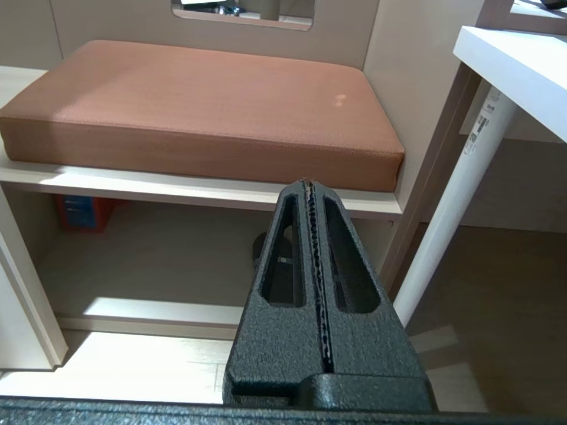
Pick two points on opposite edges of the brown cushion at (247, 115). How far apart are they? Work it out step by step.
True size ≈ 64.8 cm
Opposite edges: (16, 96), (392, 128)
Size in the image = √((392 - 16)² + (128 - 96)²) = 377 px
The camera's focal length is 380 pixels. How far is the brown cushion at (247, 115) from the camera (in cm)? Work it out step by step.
Distance from the camera = focal length · true size / size in the image = 380 · 64.8 / 377 = 65.3 cm
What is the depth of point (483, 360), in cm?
88.8
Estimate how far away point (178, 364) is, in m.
0.826
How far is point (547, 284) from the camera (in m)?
1.091
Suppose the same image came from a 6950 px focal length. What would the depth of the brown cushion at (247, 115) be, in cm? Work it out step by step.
Distance from the camera = focal length · true size / size in the image = 6950 · 64.8 / 377 = 1194.6 cm
